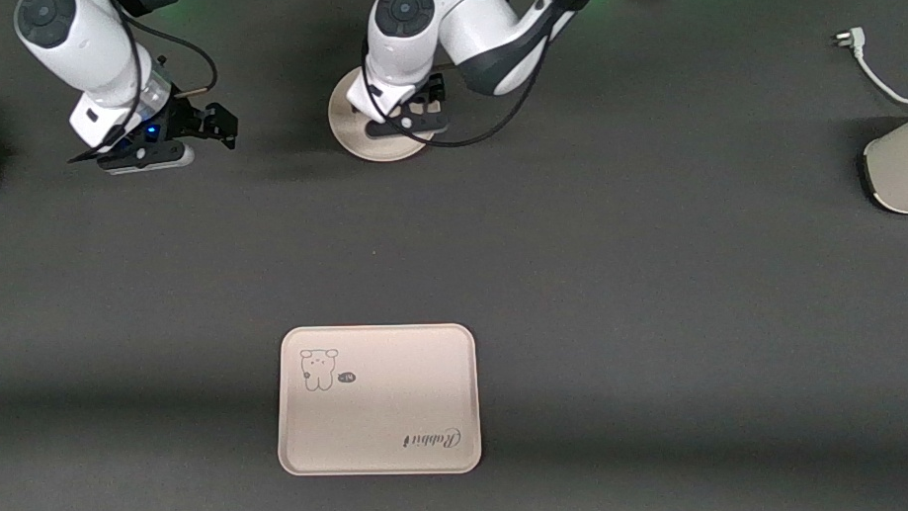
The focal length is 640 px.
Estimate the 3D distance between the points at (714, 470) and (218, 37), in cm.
109.9
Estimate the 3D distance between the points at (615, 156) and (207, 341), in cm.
75.3
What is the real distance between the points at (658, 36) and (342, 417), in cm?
88.3
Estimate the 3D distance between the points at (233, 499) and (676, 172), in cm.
88.6
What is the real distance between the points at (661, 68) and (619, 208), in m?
0.29
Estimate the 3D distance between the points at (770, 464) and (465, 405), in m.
0.44
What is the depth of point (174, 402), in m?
1.00
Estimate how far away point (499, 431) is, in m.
0.97
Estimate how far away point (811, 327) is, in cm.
99.9
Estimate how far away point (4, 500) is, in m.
0.97
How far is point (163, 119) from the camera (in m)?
0.80
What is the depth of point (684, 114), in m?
1.13
